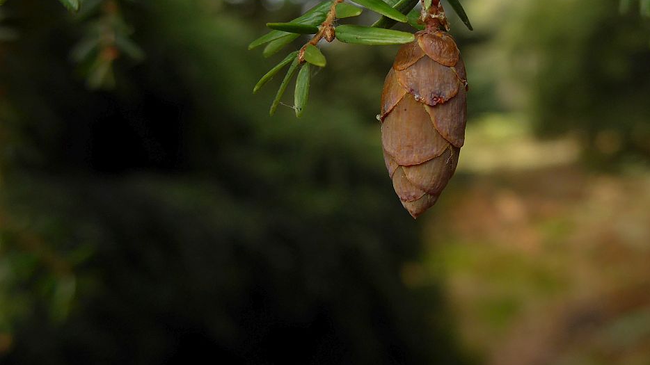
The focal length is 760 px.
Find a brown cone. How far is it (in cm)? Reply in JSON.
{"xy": [423, 117], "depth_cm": 8.6}
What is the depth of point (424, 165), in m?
0.09
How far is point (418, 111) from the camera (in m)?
0.09
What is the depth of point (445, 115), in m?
0.09
